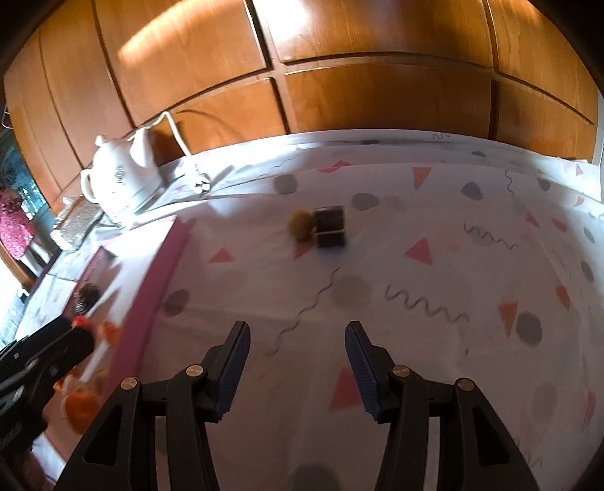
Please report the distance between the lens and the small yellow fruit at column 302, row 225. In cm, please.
Around 20.8 cm

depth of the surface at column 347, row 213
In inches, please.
Around 9.1 in

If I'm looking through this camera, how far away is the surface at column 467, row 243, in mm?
Around 173 mm

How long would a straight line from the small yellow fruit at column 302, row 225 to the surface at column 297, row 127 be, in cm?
Around 26.5 cm

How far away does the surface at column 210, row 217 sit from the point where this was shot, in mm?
Around 271 mm

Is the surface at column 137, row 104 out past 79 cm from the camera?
No

